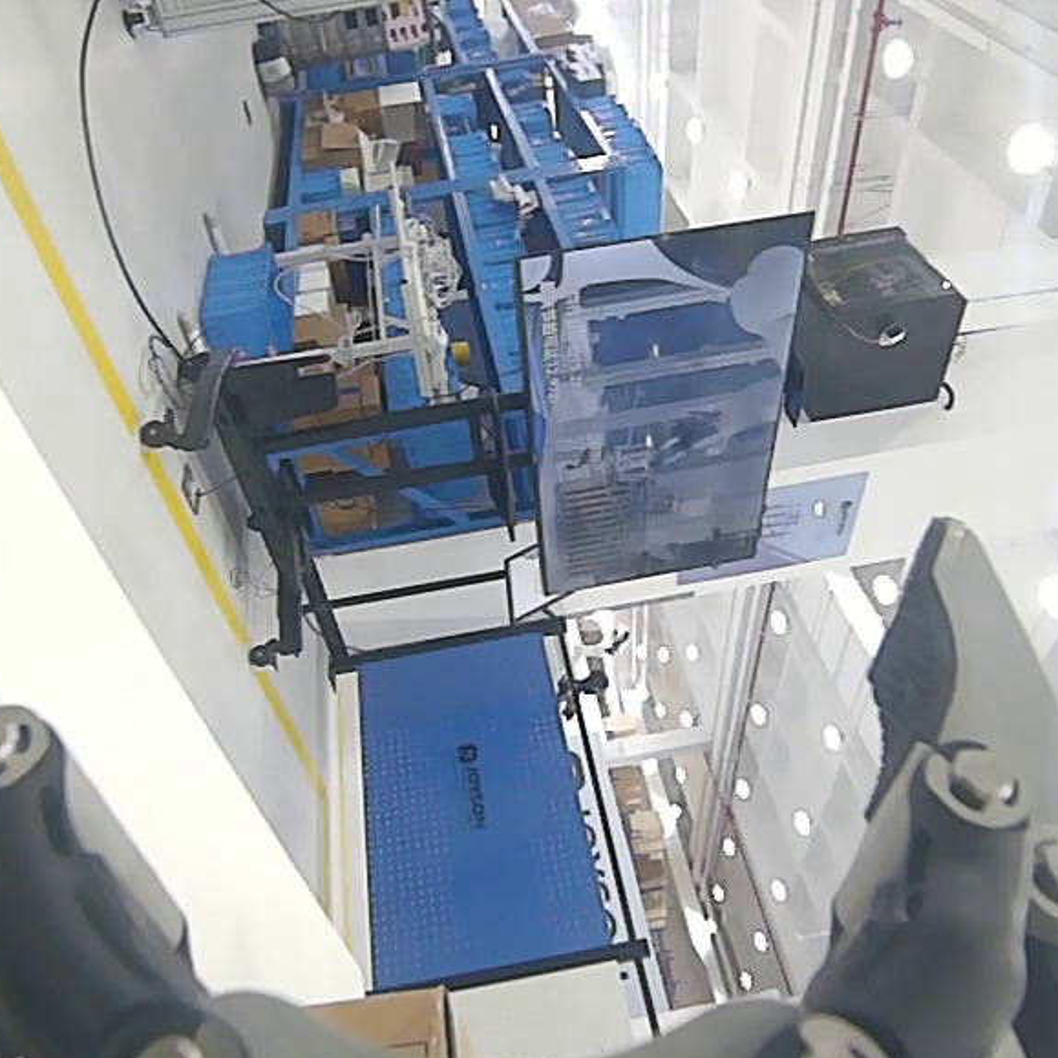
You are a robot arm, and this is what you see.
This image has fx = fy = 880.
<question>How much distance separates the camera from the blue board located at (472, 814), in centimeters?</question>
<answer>About 369.8cm</answer>
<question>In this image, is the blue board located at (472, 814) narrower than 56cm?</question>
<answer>No</answer>
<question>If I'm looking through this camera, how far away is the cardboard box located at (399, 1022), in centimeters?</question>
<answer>About 38.1cm</answer>
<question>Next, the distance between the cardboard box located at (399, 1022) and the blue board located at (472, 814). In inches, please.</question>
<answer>About 137.7in</answer>
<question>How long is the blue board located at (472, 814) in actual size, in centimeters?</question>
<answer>About 145.5cm</answer>
